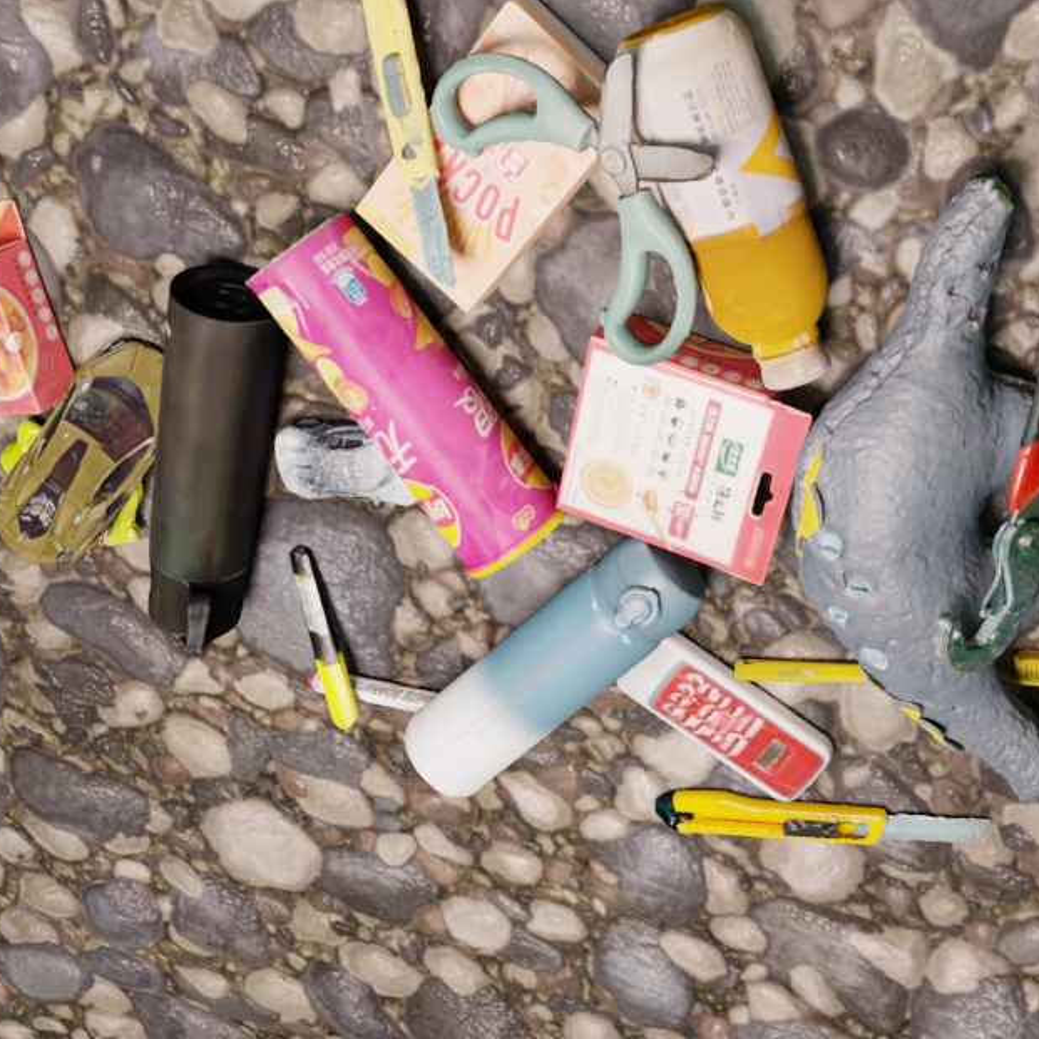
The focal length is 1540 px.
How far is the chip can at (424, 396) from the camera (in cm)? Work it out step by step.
Edge pixels: (294, 243), (528, 551)
Real span across the line of sight ~ 21.9 cm
Apparent span = sqrt((528 - 294)**2 + (551 - 243)**2) = 387 px
Distance from the camera = focal length * real span / apparent span = 1540 * 21.9 / 387 = 87.1 cm
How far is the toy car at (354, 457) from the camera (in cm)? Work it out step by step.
Edge pixels: (278, 475), (406, 484)
Real span across the line of sight ~ 7.7 cm
Apparent span = sqrt((406 - 278)**2 + (484 - 475)**2) = 128 px
Distance from the camera = focal length * real span / apparent span = 1540 * 7.7 / 128 = 92.6 cm
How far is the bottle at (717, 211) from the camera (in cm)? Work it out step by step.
Edge pixels: (652, 24), (778, 391)
Real span across the line of sight ~ 19.2 cm
Apparent span = sqrt((778 - 652)**2 + (391 - 24)**2) = 388 px
Distance from the camera = focal length * real span / apparent span = 1540 * 19.2 / 388 = 76.2 cm
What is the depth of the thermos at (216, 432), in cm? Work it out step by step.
Edge pixels: (235, 260), (196, 652)
Real span across the line of sight ~ 23.9 cm
Apparent span = sqrt((235 - 196)**2 + (652 - 260)**2) = 394 px
Distance from the camera = focal length * real span / apparent span = 1540 * 23.9 / 394 = 93.4 cm
